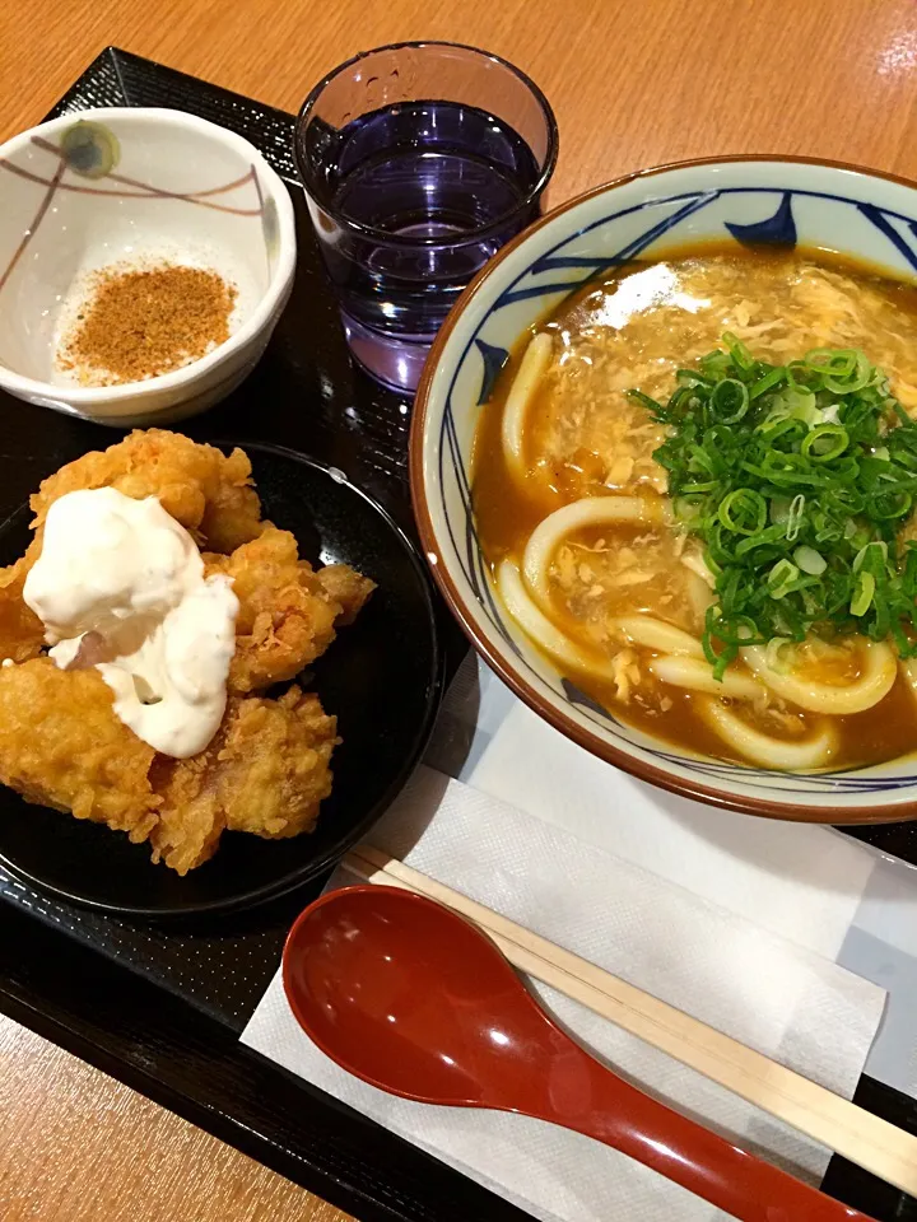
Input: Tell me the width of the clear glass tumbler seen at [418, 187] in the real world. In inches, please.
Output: 2.8
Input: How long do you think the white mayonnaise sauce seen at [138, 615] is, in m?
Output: 0.072
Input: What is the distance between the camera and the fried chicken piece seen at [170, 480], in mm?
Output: 343
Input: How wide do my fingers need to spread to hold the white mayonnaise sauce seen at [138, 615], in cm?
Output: 4.8
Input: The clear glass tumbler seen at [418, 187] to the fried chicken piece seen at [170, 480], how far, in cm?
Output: 12.2
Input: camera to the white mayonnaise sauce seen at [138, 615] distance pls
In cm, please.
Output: 33.3
